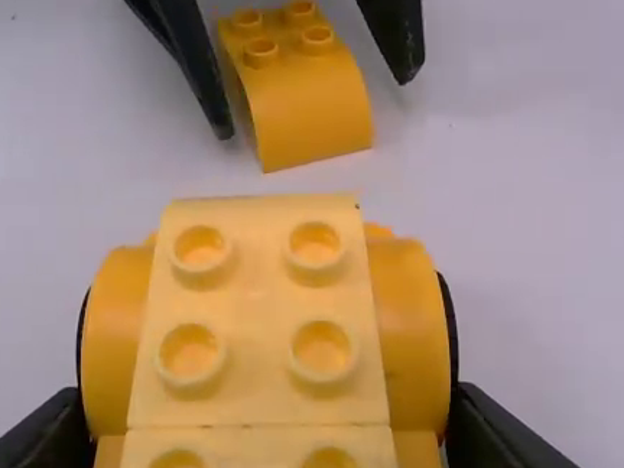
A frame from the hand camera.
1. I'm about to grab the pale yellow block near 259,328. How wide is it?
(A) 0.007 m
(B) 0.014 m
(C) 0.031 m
C
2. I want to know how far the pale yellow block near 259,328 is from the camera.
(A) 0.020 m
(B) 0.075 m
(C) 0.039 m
B
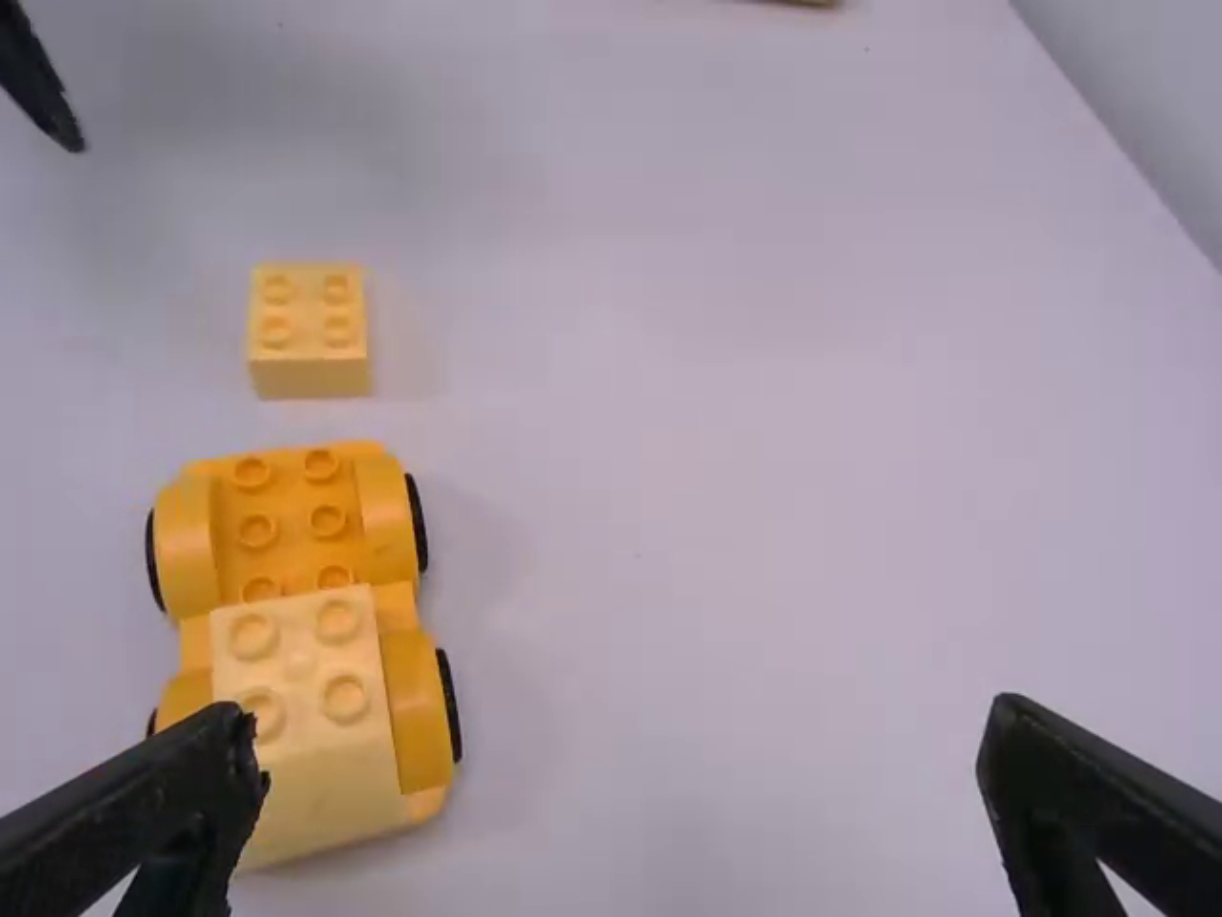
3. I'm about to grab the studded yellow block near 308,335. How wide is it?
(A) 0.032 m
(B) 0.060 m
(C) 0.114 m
A
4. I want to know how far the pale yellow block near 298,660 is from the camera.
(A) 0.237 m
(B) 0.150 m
B
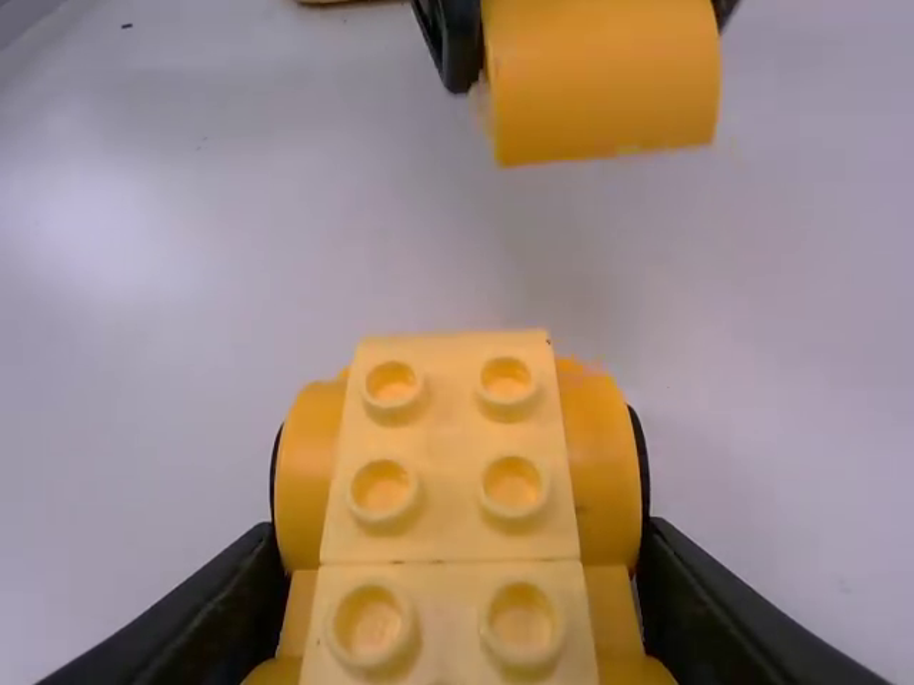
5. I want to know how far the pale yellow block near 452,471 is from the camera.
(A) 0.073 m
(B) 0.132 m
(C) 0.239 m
A
